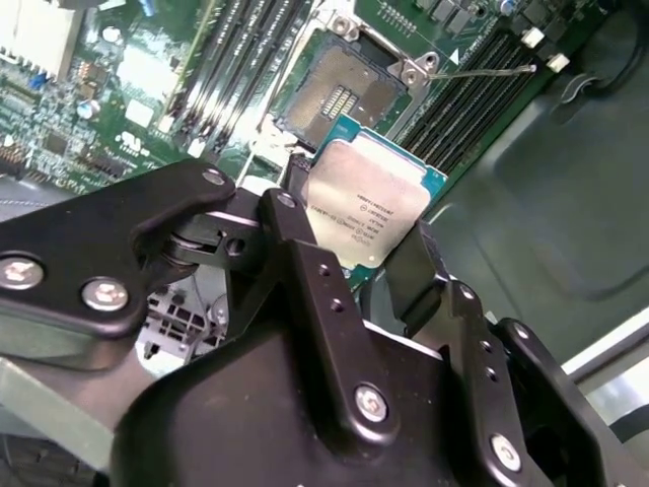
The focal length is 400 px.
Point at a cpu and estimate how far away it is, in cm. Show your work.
Pixel: (374, 198)
Edges: (308, 174), (404, 235)
Size in the image = sqrt((404 - 308)^2 + (235 - 174)^2) = 114 px
True size ≈ 4.3 cm
Depth = focal length * true size / size in the image = 400 * 4.3 / 114 = 15.1 cm
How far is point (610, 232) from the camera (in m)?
0.153
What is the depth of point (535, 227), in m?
0.188
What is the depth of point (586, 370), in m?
0.134
